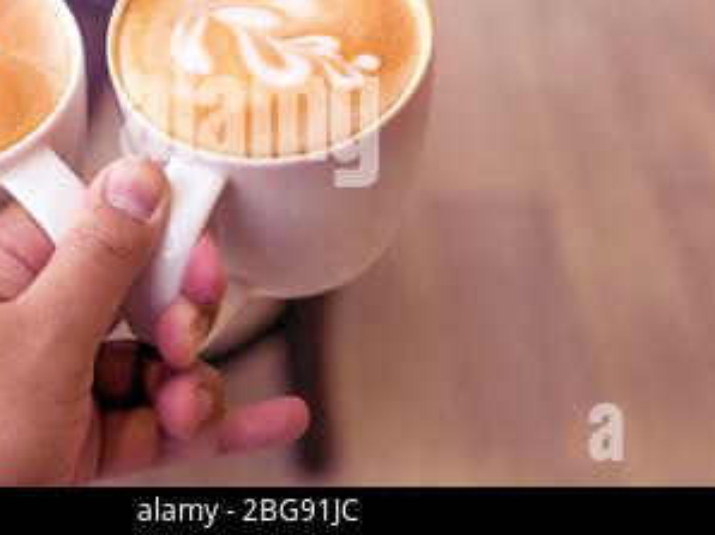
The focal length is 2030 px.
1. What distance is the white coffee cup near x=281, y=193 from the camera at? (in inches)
21.8 in.
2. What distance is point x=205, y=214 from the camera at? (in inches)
21.7 in.
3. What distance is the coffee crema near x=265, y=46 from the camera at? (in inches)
23.4 in.
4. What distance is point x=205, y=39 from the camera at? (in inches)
23.5 in.
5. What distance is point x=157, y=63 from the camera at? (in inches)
23.1 in.
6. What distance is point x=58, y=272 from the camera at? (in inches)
21.8 in.
